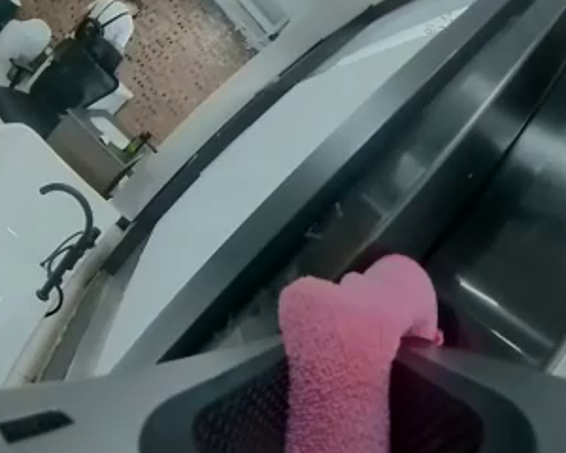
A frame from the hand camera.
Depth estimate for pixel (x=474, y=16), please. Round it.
16cm
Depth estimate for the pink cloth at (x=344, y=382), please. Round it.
8cm
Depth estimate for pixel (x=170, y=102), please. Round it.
331cm
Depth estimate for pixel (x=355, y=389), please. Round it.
8cm
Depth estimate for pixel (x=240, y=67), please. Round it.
332cm
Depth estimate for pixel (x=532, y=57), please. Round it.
11cm
